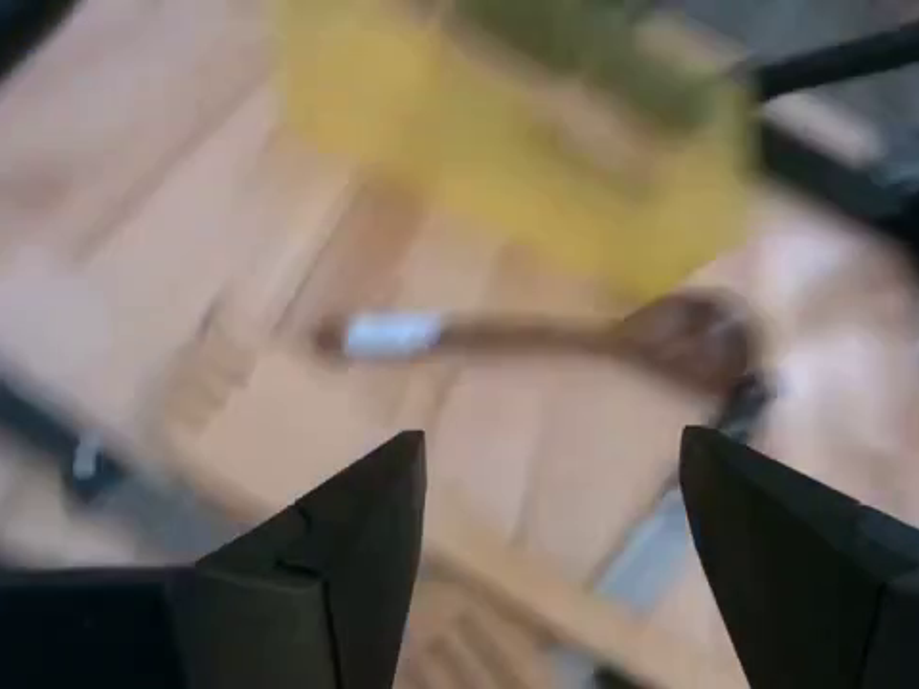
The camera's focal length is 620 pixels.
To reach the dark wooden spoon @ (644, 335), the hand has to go right.
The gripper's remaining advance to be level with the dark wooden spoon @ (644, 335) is 217 mm.
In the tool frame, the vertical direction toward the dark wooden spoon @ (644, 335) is down.
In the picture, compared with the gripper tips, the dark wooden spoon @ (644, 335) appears higher.
